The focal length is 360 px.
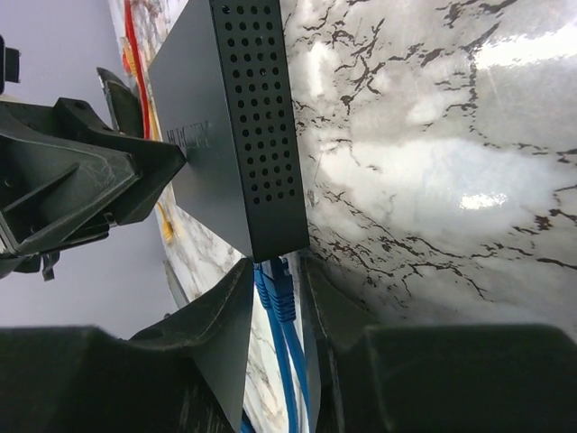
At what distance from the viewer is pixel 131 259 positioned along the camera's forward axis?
2.447 ft

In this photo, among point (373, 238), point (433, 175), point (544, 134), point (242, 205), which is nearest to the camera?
point (544, 134)

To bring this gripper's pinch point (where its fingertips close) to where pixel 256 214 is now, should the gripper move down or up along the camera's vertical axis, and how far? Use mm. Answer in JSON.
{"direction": "up", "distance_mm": 21}

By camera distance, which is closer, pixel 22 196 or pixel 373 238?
pixel 373 238

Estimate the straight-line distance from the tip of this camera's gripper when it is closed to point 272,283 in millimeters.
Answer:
8

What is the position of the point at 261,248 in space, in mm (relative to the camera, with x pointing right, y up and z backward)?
(-12, -12, -137)

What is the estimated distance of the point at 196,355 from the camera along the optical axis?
0.061 m

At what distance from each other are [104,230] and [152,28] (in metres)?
0.197

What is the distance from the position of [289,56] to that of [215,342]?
0.326 feet

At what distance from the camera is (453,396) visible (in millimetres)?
30

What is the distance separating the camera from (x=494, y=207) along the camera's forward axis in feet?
0.233

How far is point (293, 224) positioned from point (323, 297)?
0.048 meters

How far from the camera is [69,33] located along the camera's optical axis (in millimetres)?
586

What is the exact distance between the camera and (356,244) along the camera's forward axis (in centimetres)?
11.7

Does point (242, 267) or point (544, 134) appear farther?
point (242, 267)

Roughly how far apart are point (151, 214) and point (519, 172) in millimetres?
747

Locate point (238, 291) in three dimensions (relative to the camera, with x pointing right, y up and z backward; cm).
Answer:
(-1.6, -2.2, -10.5)

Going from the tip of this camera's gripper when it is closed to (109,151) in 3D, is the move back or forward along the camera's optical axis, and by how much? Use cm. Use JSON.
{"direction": "forward", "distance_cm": 2.9}

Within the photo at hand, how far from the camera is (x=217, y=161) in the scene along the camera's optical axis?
0.147 meters

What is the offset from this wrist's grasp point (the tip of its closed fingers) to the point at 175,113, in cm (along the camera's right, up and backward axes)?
(-5.9, 7.9, -4.9)

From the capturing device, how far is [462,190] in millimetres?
77

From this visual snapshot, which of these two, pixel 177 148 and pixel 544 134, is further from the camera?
pixel 177 148

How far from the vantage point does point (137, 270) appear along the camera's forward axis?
29.89 inches

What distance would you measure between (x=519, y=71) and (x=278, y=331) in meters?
0.145

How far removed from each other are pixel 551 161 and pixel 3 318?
87.1 centimetres

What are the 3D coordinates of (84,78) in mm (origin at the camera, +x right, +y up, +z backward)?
(-362, 244, -613)

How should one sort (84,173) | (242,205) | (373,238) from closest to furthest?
(373,238) < (242,205) < (84,173)
